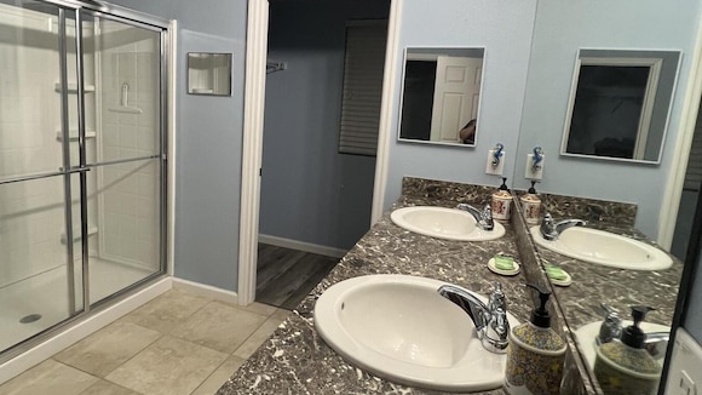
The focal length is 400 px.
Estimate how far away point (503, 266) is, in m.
1.205
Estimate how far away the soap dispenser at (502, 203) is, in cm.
172.0
